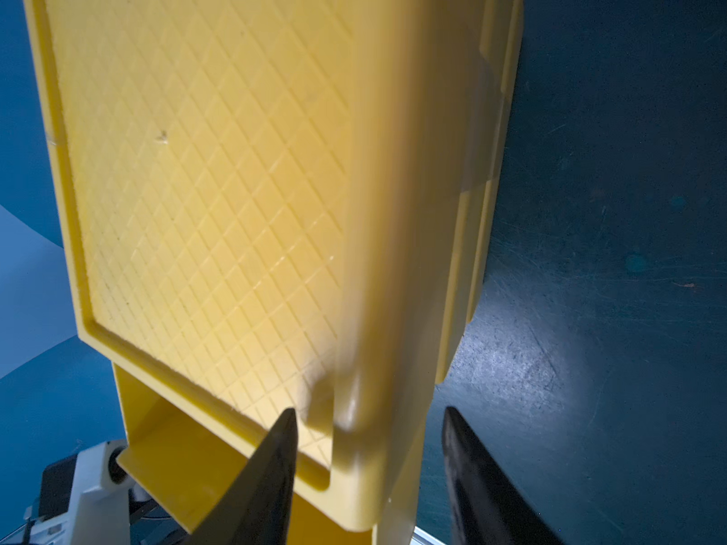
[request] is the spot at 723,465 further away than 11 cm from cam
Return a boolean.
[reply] True
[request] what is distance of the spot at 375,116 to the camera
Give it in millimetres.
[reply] Maybe 61 mm.
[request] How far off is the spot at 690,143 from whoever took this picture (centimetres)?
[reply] It's roughly 19.7 cm from the lens.
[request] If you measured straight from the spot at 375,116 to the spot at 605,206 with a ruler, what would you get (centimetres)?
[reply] I'd say 24.0 cm.
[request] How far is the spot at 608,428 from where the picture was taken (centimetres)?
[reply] 25.6 cm or so.
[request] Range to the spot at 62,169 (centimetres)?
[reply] 14.3 cm from the camera.
